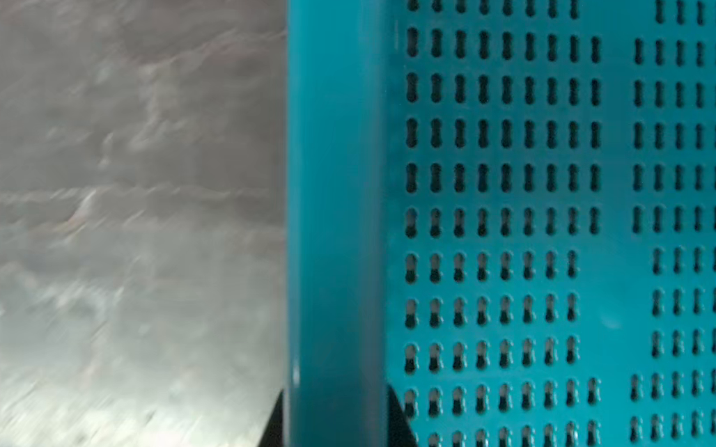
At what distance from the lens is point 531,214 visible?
167 mm

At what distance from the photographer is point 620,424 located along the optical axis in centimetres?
18.1

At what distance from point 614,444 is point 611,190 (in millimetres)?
83

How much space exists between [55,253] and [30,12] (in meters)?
0.075

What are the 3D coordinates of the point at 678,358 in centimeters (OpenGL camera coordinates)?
(11.3, -4.3, -18.3)

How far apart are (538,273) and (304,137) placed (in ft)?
0.432

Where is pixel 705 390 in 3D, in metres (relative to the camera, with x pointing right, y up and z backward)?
(0.123, -0.054, -0.186)

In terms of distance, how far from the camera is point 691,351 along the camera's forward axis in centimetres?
18.3

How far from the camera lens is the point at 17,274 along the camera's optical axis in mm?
151

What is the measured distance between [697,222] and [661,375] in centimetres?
5.3

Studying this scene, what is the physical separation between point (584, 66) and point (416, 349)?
4.22 inches

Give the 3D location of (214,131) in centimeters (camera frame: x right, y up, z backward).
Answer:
(-5.0, 3.0, -15.6)

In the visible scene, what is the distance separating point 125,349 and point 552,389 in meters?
0.147

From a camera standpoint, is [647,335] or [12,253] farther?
[647,335]

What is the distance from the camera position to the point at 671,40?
167 millimetres

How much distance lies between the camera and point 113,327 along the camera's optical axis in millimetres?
160

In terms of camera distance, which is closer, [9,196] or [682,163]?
[9,196]

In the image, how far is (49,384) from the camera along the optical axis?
0.159 metres

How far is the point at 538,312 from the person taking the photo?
17.0 centimetres

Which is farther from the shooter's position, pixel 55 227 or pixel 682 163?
pixel 682 163

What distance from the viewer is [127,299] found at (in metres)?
0.160
